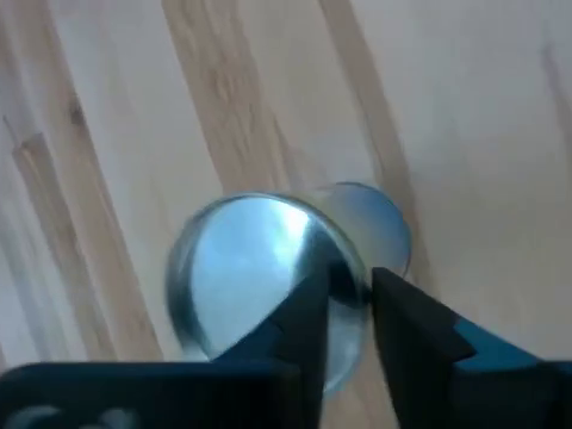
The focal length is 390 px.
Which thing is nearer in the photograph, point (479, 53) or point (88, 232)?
point (479, 53)

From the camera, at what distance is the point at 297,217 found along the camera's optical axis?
10.6 cm

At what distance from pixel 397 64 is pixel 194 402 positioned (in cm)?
17.3

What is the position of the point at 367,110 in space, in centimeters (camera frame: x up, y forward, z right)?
(4.9, 18.1, 3.9)

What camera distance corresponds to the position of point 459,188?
0.541ft

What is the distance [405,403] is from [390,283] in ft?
0.089

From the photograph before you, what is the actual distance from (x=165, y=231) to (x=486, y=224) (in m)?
0.176

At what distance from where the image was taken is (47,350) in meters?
0.289

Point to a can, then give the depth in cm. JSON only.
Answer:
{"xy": [242, 274], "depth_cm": 11.4}

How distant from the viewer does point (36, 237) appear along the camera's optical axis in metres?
0.287

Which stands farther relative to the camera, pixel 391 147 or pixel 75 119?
pixel 75 119

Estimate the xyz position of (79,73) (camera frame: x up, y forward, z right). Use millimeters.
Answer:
(92, 260, -134)

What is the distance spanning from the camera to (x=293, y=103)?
197 mm

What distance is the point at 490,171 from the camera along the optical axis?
0.159 metres

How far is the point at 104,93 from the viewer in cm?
25.1

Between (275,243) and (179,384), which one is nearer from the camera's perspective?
(179,384)

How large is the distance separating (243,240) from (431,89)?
114mm

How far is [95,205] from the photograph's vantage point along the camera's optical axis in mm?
260
